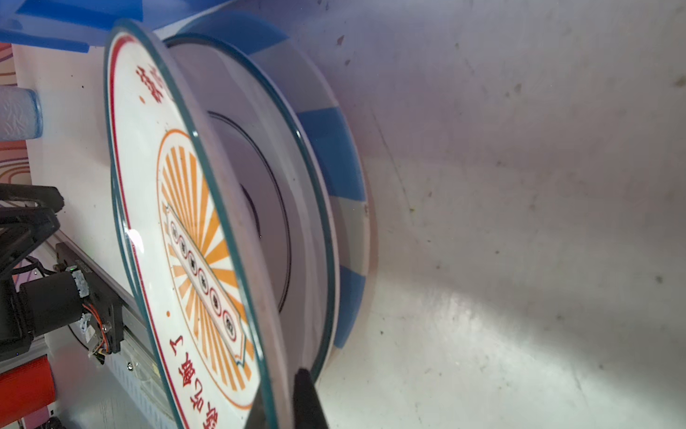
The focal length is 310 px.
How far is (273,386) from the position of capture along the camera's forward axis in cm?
6.4

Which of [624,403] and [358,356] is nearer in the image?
[624,403]

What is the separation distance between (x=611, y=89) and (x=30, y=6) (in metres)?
0.239

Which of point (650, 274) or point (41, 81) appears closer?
point (650, 274)

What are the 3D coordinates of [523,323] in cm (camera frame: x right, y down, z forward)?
(6.0, 3.5, 12.2)

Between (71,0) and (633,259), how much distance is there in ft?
0.816

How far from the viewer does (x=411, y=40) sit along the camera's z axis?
0.119m

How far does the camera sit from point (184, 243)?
161 mm

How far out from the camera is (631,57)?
96 mm

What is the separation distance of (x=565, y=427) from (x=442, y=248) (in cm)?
6.6

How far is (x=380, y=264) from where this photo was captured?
145 millimetres

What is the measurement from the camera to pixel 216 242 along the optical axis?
0.435 feet

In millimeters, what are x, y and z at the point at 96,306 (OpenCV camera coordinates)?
(-298, 105, 335)

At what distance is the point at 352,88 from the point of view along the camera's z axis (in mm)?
134

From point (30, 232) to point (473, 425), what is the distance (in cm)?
26.4

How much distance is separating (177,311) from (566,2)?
22.1 cm

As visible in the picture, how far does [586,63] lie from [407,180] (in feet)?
0.192

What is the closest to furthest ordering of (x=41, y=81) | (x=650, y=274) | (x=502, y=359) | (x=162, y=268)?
(x=650, y=274) → (x=502, y=359) → (x=162, y=268) → (x=41, y=81)

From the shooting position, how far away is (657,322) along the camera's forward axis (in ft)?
0.346

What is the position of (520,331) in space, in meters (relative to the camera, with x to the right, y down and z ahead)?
(0.060, 0.038, 0.123)

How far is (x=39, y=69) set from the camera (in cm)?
34.4

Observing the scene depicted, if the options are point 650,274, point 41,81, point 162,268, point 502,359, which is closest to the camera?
point 650,274

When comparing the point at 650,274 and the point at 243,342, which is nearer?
the point at 650,274
